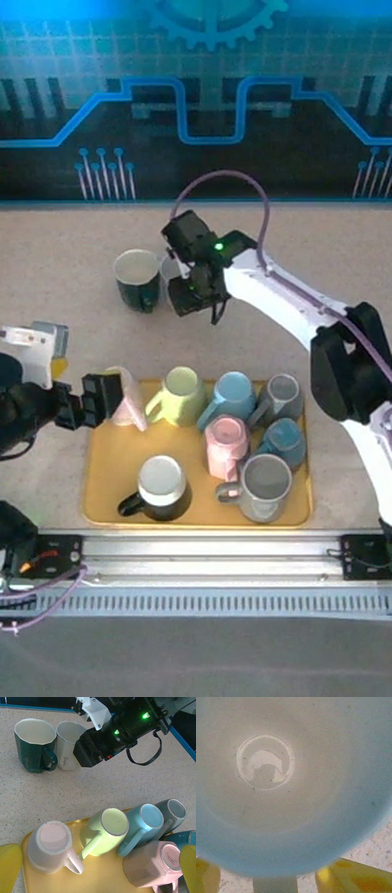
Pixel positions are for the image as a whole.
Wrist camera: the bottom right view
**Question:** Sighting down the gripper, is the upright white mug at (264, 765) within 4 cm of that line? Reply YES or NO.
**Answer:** YES.

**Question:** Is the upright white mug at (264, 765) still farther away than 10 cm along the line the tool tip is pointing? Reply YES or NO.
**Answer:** NO.

